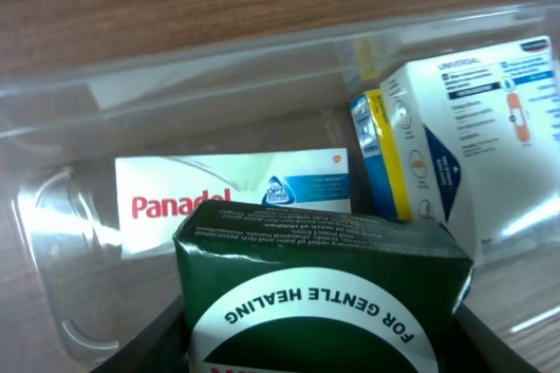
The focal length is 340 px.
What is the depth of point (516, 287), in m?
0.261
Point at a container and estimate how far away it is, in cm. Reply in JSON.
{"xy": [252, 96], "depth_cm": 21.1}
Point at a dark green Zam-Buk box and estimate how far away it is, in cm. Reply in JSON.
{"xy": [324, 292], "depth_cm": 6.8}
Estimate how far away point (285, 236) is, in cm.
7.2
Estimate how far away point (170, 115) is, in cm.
19.9
